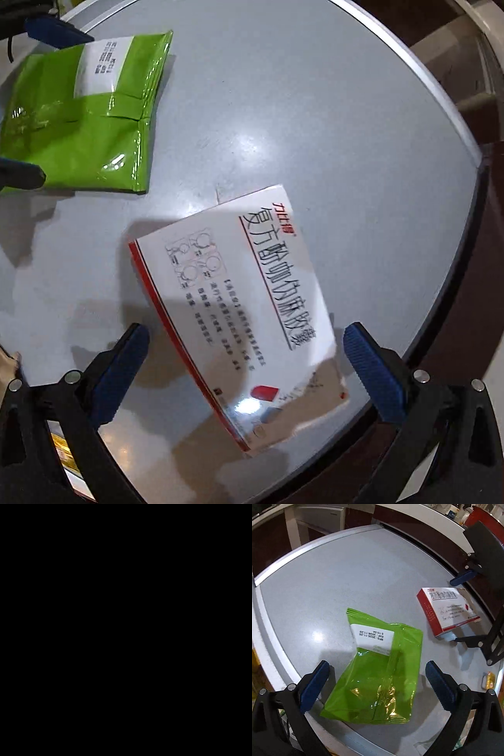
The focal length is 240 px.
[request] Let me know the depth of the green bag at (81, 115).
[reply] around 75 mm
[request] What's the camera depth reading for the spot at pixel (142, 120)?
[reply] around 89 mm
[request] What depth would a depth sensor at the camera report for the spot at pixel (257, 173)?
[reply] around 113 mm
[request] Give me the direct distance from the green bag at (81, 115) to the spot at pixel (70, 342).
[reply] around 116 mm
